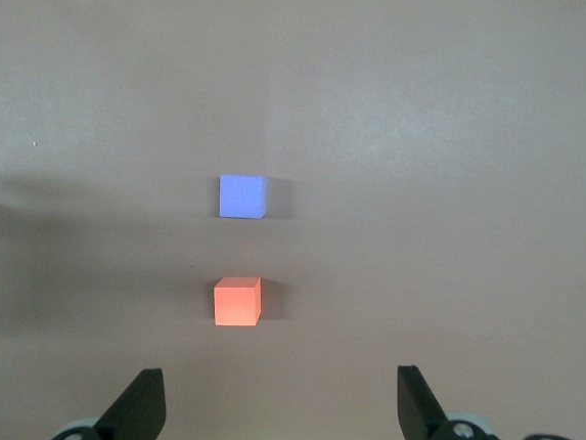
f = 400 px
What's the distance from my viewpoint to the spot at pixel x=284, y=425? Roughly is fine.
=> 0.68 metres
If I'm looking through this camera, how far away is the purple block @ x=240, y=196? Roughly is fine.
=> 0.57 metres
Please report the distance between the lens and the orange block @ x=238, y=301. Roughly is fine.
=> 0.59 metres
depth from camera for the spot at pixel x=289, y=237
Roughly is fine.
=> 0.63 metres
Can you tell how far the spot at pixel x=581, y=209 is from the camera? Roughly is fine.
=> 0.59 metres
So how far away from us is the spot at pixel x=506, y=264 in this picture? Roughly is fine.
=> 0.61 metres
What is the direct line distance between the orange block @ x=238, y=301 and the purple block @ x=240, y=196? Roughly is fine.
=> 0.16 metres
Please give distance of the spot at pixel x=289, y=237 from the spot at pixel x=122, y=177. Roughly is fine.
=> 0.28 metres
